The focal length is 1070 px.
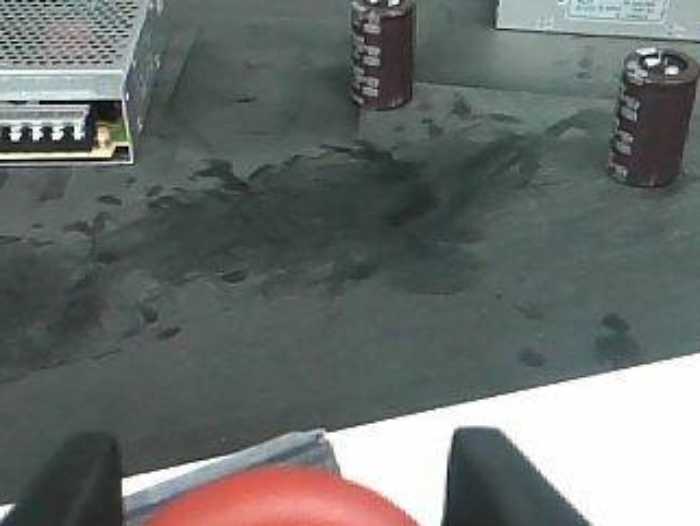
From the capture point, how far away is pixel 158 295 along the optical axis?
0.406m

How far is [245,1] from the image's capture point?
619 millimetres

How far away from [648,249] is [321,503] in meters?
0.349

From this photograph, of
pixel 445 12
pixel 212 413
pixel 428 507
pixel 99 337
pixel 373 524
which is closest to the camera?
pixel 373 524

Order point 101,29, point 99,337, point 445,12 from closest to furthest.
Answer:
point 99,337, point 101,29, point 445,12

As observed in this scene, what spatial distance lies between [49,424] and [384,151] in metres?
0.204

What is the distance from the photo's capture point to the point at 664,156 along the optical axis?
1.478ft

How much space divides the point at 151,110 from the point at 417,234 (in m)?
0.162

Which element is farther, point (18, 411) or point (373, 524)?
point (18, 411)

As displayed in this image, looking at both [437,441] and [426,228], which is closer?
[437,441]

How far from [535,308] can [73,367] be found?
0.168m

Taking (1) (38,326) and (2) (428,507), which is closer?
(2) (428,507)

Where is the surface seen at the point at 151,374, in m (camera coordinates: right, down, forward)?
(-0.069, 0.039, 0.372)

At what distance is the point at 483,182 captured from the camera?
465 mm

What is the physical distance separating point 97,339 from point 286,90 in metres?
0.194

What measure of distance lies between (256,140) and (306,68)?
75mm

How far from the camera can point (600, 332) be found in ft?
1.274

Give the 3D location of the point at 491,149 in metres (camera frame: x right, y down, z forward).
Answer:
(0.064, -0.051, 0.486)

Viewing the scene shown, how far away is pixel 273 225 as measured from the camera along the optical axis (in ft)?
1.447

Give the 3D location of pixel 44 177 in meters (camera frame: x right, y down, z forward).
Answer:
(-0.136, -0.038, 0.472)

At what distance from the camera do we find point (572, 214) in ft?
1.460

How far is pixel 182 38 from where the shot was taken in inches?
22.85

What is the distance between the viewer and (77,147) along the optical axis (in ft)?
1.557
